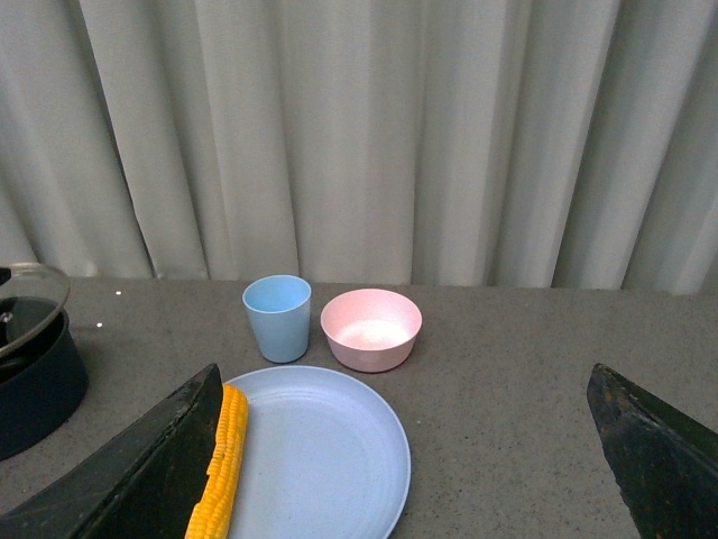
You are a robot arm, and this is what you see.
Operator: How far must I translate sideways so my jaws align with the plate at (327, 450) in millimetres? Tell me briefly.
Robot: Close to 39mm left.
Operator: how far do I still have to push forward to be even with the plate at (327, 450)
(Unit: millimetres) Tell me briefly.
Robot: Close to 203mm.
Operator: What is the up/down distance the TCP must travel in the tool frame to align with the plate at (327, 450) in millimetres? Tell me briefly.
Robot: 282mm down.
